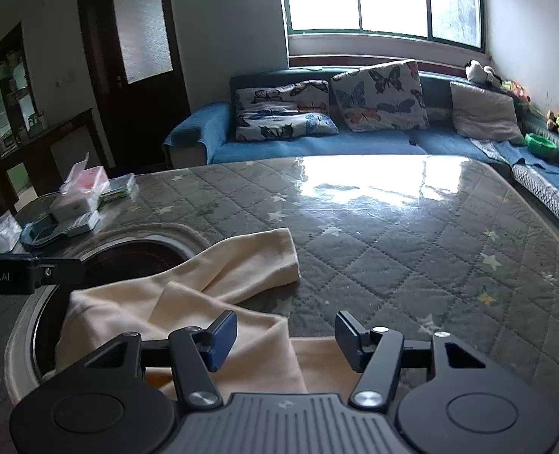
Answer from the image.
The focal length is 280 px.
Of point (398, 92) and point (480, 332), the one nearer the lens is point (480, 332).
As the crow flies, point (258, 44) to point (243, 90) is 39 cm.
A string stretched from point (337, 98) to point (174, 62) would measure 130 cm.
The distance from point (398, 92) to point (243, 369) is 193 cm.
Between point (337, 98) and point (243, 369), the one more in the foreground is point (243, 369).
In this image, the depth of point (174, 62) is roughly 184 cm.
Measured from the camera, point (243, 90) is 175 cm away.
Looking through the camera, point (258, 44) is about 172 cm away.
